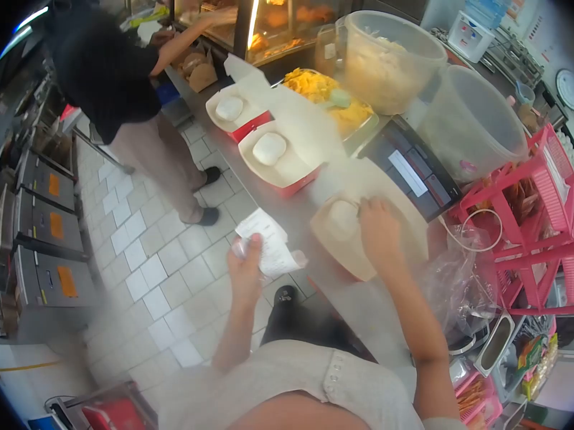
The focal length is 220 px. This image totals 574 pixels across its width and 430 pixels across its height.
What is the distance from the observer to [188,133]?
1.450 meters

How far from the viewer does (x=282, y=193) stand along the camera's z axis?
52.8cm

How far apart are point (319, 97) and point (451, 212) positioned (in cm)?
48.5

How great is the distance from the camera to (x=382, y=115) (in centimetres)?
58.3

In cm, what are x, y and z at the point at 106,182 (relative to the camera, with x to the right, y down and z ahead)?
(-156.3, -29.7, 141.5)

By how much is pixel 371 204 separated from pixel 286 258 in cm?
17.0

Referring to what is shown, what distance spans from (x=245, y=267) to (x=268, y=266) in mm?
39

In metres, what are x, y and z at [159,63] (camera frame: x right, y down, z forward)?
(-0.356, -0.422, 0.429)

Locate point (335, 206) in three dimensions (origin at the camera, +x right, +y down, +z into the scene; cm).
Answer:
(11.0, -2.0, 48.8)

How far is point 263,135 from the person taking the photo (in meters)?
0.543

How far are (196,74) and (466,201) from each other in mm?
846

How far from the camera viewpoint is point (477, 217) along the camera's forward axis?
1.556 feet

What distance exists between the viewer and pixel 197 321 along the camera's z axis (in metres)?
1.180

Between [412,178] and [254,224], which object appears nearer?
[254,224]

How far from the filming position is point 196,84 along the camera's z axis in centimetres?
60.1

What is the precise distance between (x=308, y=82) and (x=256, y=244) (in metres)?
0.460

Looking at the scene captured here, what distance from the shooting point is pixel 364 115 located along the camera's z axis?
20.83 inches

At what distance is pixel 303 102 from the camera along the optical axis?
410mm

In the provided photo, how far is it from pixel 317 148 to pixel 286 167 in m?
0.109
